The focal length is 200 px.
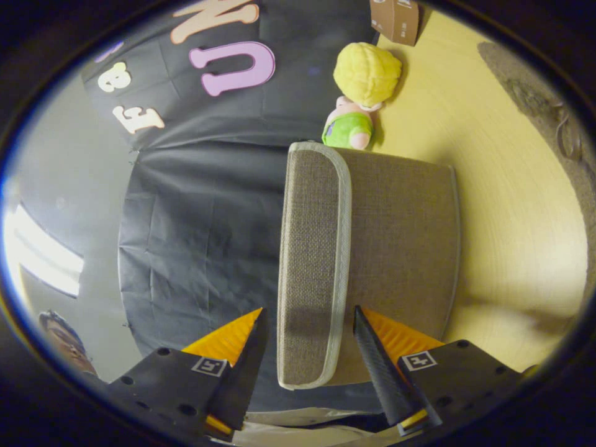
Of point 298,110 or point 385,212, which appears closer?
point 385,212

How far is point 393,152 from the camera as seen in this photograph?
33.8cm

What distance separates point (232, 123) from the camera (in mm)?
791

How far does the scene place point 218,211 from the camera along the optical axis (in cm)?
90.6

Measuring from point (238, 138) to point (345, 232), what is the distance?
918 mm

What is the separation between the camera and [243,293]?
2.726 ft

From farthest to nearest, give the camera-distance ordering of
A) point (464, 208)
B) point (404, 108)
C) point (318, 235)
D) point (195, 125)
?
1. point (195, 125)
2. point (404, 108)
3. point (464, 208)
4. point (318, 235)

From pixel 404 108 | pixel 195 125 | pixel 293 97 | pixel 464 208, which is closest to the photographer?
pixel 464 208

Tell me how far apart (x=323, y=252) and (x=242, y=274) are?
2.631 ft

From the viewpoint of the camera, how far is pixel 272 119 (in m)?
0.753

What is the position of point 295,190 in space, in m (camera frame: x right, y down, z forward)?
(-0.002, -0.024, 0.129)

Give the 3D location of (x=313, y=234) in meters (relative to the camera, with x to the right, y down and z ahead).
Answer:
(0.010, 0.008, 0.127)

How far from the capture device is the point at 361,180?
0.140 m

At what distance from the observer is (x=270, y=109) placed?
2.305ft

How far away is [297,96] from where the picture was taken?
62.5cm

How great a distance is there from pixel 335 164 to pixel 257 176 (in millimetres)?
804

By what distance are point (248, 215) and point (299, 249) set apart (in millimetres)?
792

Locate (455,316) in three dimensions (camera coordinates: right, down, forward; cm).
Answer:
(17.1, 11.6, 15.1)

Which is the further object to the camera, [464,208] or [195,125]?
[195,125]

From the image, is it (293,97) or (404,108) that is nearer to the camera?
(404,108)

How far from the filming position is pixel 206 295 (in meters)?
0.848

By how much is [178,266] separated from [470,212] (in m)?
1.108

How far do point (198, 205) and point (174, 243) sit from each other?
0.261 meters
